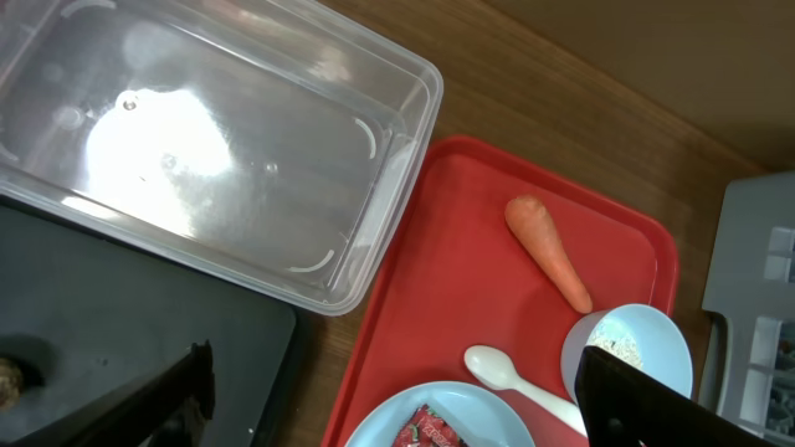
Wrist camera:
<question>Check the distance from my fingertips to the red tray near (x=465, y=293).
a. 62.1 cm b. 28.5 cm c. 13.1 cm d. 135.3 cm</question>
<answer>b</answer>
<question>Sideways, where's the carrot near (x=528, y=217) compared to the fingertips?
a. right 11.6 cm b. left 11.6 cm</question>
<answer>a</answer>
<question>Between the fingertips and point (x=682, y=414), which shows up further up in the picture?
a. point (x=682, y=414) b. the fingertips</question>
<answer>b</answer>
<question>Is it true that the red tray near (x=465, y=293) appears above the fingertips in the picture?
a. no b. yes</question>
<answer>b</answer>
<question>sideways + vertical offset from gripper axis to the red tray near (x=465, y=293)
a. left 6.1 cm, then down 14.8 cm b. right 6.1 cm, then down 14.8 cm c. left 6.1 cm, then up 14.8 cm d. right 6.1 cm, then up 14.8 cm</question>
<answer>b</answer>
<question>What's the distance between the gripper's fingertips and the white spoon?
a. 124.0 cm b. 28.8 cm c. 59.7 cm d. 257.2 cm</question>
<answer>b</answer>
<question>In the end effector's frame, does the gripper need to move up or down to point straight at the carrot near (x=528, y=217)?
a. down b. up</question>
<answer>a</answer>
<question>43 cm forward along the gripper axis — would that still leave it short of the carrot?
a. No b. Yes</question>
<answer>a</answer>
